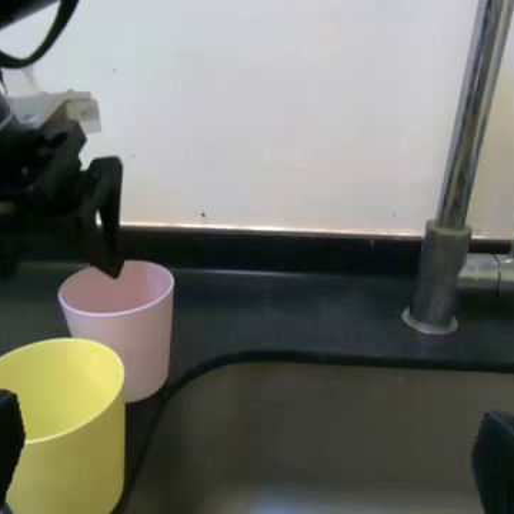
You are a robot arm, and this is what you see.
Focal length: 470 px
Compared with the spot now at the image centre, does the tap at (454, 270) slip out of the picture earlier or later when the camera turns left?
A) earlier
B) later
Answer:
A)
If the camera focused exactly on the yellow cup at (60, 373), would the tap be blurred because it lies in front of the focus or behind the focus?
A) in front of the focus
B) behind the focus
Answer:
B)
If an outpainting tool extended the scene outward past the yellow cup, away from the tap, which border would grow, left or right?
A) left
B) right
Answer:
A)
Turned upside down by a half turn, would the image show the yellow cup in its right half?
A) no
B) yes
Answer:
B)
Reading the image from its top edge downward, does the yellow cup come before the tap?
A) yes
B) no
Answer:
B)
